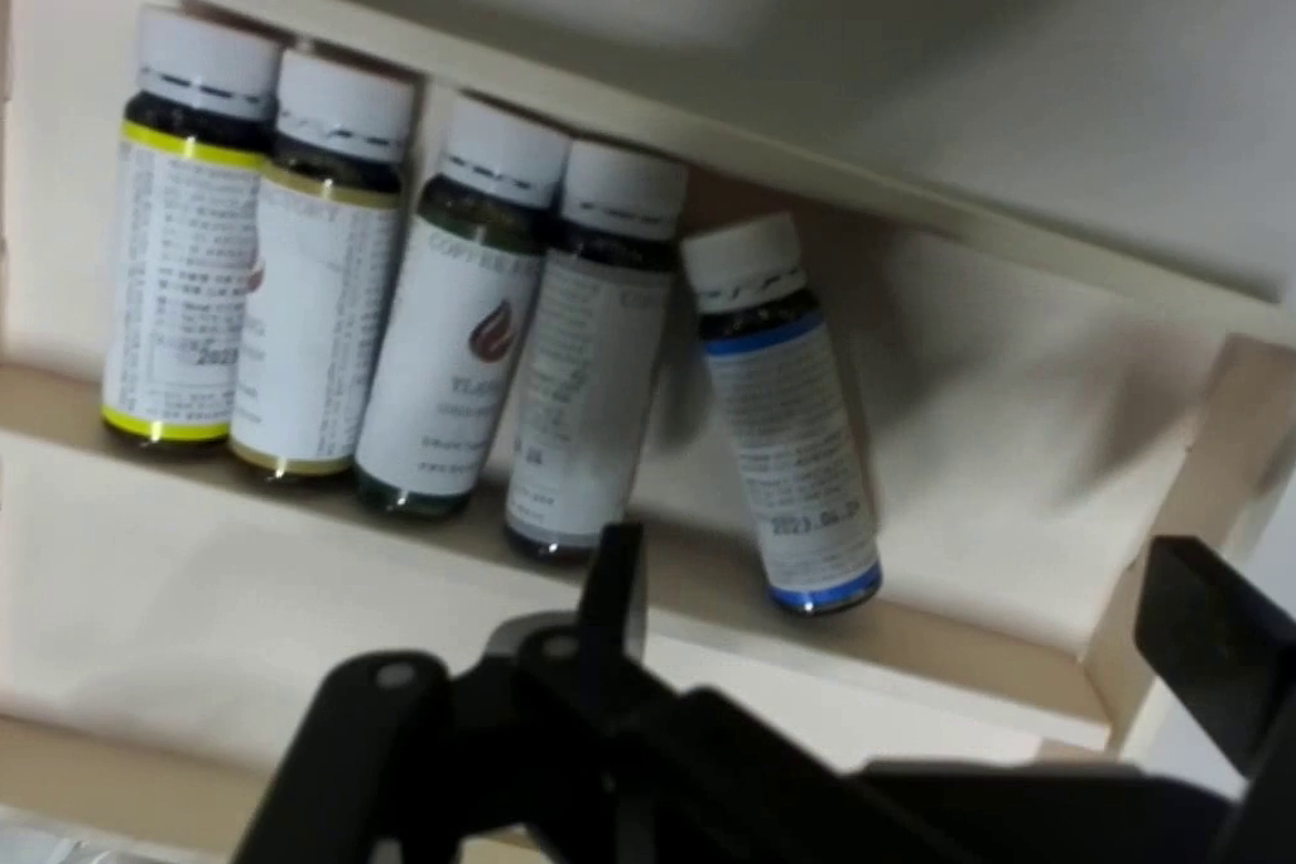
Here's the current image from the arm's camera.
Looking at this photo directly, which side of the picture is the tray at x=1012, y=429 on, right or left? right
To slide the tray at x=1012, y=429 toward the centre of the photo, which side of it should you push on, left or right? right
